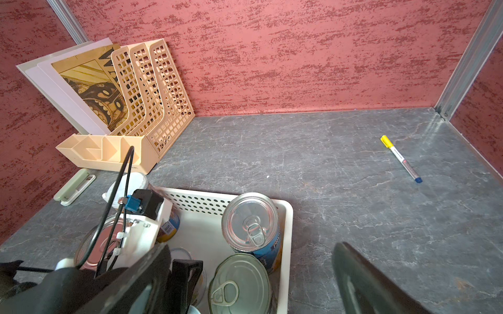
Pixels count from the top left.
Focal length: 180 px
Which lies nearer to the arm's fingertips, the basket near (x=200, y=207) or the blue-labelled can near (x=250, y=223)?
The blue-labelled can
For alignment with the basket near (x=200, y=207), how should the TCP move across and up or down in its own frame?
Left: 4.2 inches, down: 7.0 inches
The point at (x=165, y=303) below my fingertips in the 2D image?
Yes
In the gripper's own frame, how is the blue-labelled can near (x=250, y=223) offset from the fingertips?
Right: 0.1 inches, down: 4.4 inches, forward: 5.0 inches
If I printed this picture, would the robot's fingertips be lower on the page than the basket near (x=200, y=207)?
Yes
